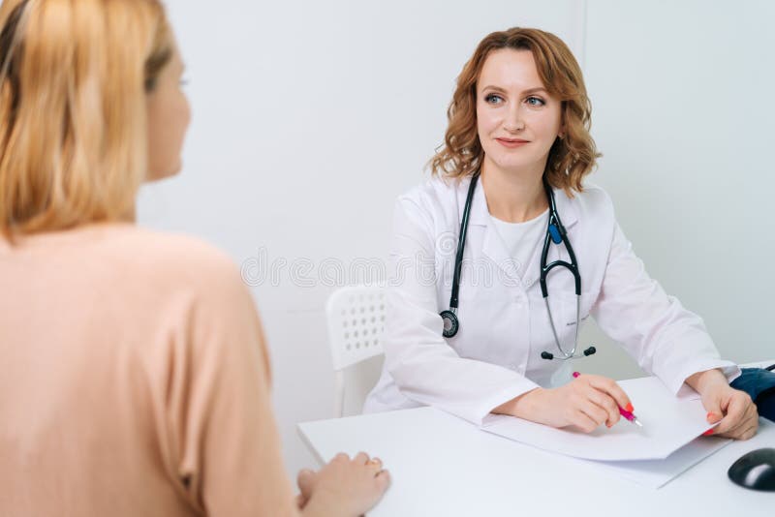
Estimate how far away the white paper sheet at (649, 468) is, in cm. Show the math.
Opposite edges: (598, 468), (733, 441)
True span ≈ 19.1 cm
Apparent span = √((733 - 598)² + (468 - 441)²) = 138 px
Focal length ≈ 690 px
Depth = focal length × true span / apparent span = 690 × 19.1 / 138 = 95.5 cm
